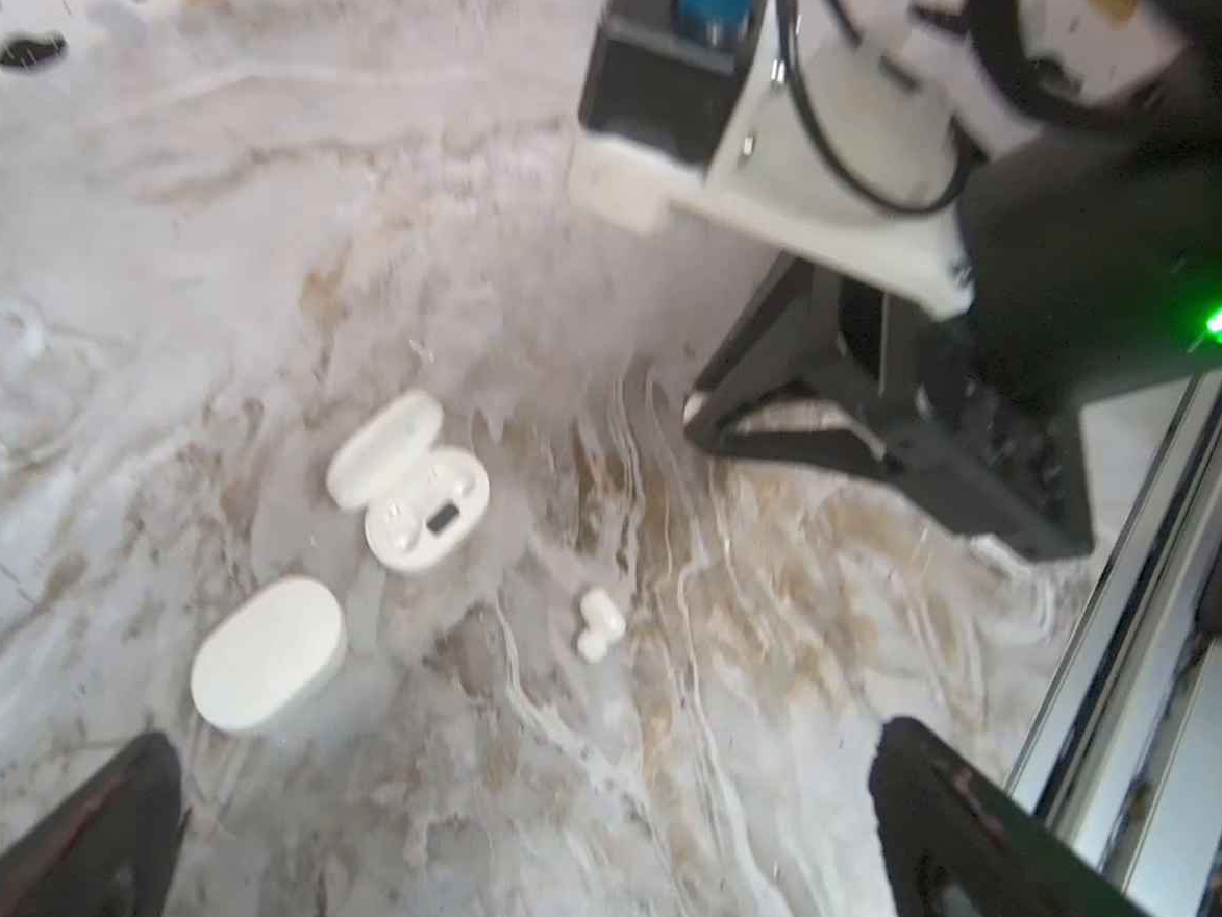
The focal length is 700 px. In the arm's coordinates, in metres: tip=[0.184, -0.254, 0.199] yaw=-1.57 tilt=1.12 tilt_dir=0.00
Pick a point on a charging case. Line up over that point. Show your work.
Charging case: pixel (415, 485)
Going straight down, the gripper lands at: (511, 882)
Gap right in the image: about -0.045 m
Gap up in the image: about 0.138 m
Image right, in the arm's axes = (cos(yaw), sin(yaw)) = (cos(-1.57), sin(-1.57)) = (0.001, -1.000)
Image up, in the arm's axes = (-sin(yaw), cos(yaw)) = (1.000, 0.001)
Move = gap right * image right + gap up * image up = -0.045 * (0.001, -1.000) + 0.138 * (1.000, 0.001) = (0.138, 0.045) m
Target = tip + move = (0.184, -0.254) + (0.138, 0.045) = (0.322, -0.209) m
Distance to move = sqrt(0.138^2 + 0.045^2) = 0.145 m
Lined up before the move (within 0.02 m)? 0.145 >= 0.02, so no
